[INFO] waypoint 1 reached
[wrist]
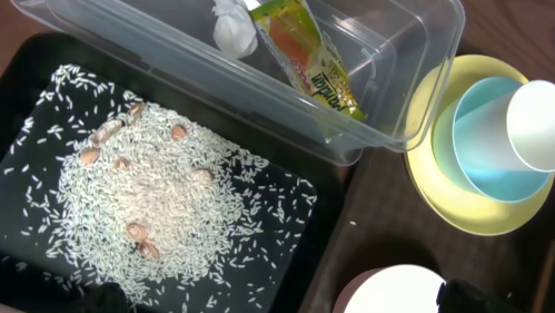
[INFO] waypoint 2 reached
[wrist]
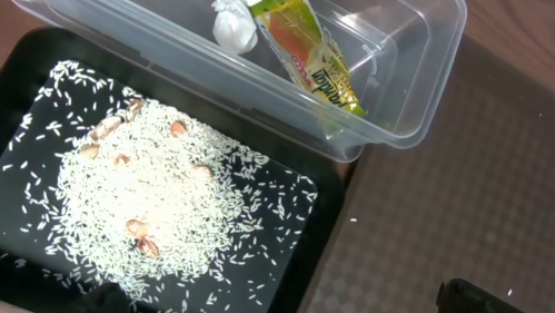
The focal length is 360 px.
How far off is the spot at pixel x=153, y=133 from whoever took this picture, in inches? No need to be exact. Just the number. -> 12
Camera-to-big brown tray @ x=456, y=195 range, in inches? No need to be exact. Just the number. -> 15
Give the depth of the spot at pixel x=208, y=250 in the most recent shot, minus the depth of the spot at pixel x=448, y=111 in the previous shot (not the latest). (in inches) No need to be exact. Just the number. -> -2
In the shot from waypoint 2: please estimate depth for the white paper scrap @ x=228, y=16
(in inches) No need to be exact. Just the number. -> 12
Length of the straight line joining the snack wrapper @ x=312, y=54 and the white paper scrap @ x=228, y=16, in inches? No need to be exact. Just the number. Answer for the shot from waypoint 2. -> 3
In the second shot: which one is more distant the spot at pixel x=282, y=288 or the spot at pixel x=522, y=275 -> spot at pixel x=522, y=275
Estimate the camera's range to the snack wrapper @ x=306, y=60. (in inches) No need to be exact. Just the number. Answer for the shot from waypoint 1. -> 13
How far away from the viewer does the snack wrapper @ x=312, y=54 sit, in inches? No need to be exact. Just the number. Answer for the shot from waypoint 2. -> 13
